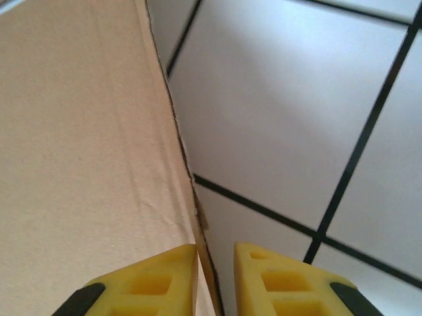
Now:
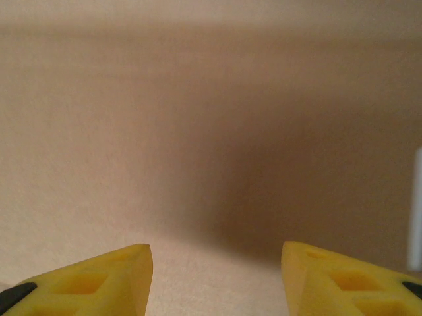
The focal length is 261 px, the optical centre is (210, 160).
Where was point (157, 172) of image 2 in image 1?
[72, 233]
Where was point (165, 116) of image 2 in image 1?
[85, 178]
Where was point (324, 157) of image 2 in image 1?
[225, 254]
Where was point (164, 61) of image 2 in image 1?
[92, 121]
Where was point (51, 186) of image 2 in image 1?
out of view
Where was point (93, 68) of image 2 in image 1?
[31, 116]
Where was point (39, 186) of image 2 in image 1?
out of view
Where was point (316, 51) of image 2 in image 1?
[237, 137]
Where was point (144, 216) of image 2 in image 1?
[56, 272]
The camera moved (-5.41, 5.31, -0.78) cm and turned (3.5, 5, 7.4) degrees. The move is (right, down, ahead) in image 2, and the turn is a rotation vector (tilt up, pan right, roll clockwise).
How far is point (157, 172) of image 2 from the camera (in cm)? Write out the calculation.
Match in image 1: (72, 233)
Lens distortion: small
Without the rotation = (72, 233) rotated by (-3.5, -5, -7.4) degrees = (51, 275)
Parallax in x = 51 - 157 = -106 px
Pixels from centre = 51 - 210 = -159 px
Depth = (focal length * move right - pixels from centre * move ahead) / parallax = (261 * (-5.41) - (-159) * (-0.78)) / (-106) = (-1412.01 - 124.02) / (-106) = -1536.03 / (-106) = 14.5 cm
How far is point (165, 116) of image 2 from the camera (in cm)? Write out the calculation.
Match in image 1: (85, 178)
Lens distortion: small
Without the rotation = (85, 178) rotated by (-3.5, -5, -7.4) degrees = (59, 214)
Parallax in x = 59 - 165 = -106 px
Pixels from centre = 59 - 210 = -151 px
Depth = (focal length * move right - pixels from centre * move ahead) / parallax = (261 * (-5.41) - (-151) * (-0.78)) / (-106) = (-1412.01 - 117.78) / (-106) = -1529.79 / (-106) = 14.4 cm
